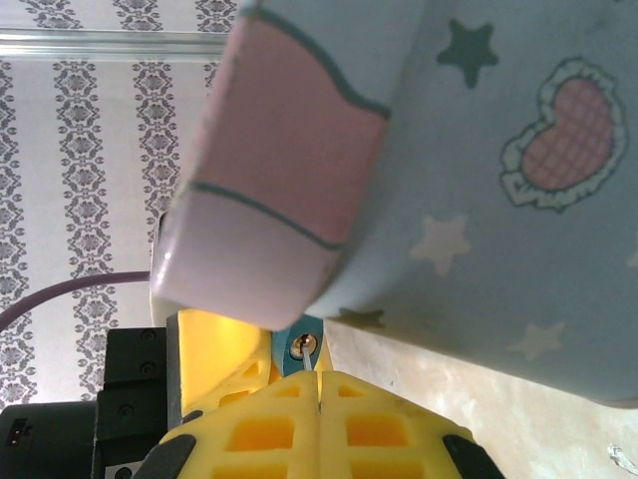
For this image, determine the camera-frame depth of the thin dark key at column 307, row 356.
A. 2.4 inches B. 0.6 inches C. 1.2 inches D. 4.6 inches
D

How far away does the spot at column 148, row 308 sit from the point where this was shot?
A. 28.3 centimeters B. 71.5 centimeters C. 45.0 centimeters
B

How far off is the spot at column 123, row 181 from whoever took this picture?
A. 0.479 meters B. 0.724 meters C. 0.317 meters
B

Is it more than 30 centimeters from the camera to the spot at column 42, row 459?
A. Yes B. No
B

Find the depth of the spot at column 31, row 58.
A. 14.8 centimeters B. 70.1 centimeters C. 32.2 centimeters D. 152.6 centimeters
B

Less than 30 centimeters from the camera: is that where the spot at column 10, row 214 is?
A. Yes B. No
B

